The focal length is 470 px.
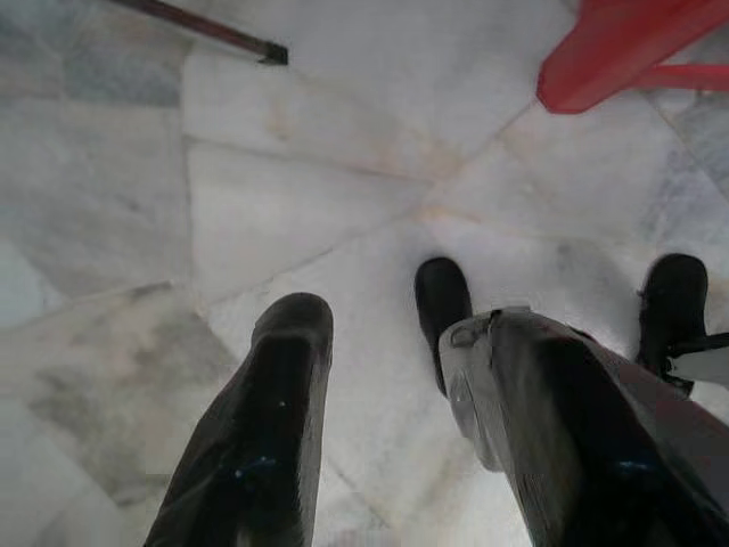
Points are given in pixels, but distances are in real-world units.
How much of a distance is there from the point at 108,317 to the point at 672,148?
817mm

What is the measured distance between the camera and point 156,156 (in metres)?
0.640

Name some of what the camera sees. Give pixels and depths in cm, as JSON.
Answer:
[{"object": "marble floor", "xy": [171, 171], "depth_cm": 64.0}]

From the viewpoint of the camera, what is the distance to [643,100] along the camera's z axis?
0.598m

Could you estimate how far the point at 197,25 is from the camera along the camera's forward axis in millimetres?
507

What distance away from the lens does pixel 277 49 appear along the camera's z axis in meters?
0.599

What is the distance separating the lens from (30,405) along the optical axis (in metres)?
0.692

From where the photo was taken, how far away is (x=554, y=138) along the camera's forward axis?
609 millimetres

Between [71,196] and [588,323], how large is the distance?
0.752m

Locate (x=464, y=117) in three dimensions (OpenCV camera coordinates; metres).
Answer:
(0.127, -0.204, 0.613)

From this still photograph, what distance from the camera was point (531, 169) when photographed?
24.20 inches

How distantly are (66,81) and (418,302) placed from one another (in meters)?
0.579

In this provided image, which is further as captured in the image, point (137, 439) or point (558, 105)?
point (137, 439)

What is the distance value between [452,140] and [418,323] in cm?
25.3

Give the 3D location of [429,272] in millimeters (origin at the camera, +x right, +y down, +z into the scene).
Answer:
(81, 3, 610)

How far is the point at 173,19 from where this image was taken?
0.485m

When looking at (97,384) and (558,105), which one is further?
(97,384)
